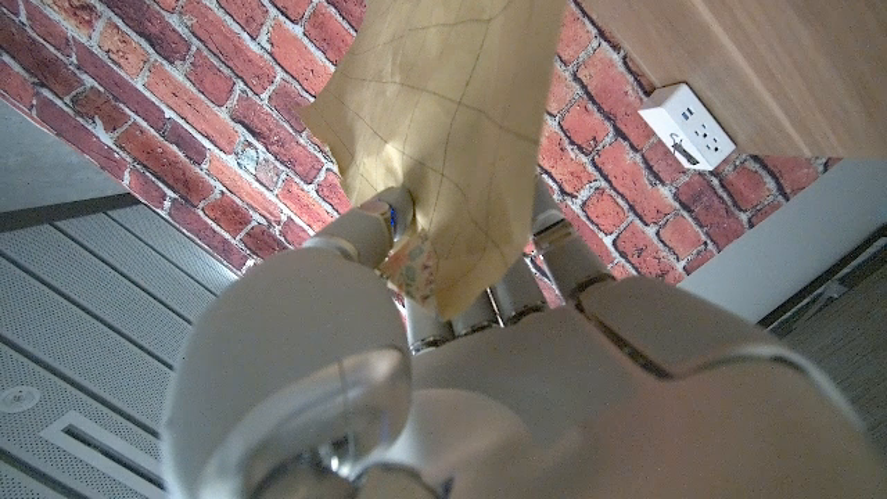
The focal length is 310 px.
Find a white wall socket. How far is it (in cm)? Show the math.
Position in the image: (689, 122)
Edges: (657, 91), (718, 164)
Size in pixels = √((718 - 657)² + (164 - 91)²) = 95 px
True size ≈ 15.0 cm
Distance from the camera = focal length × true size / size in pixels = 310 × 15.0 / 95 = 48.9 cm
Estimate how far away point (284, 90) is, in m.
0.586
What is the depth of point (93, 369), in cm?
99.7
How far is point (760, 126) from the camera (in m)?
0.439
